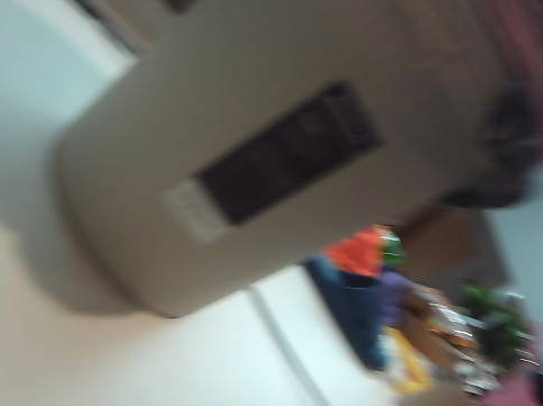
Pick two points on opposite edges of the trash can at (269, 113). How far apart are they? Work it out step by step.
Physical span ≈ 26.8 cm
Opposite edges: (69, 207), (480, 15)
Apparent span = √((480 − 69)² + (207 − 15)²) = 454 px
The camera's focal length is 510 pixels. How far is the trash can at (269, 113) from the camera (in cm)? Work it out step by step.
Depth = focal length × physical span / apparent span = 510 × 26.8 / 454 = 30.1 cm
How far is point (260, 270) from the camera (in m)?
0.35
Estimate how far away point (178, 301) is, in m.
0.38
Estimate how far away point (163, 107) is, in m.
0.31
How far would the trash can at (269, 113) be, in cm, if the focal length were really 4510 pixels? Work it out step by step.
Depth = focal length × physical span / apparent span = 4510 × 26.8 / 454 = 266.2 cm
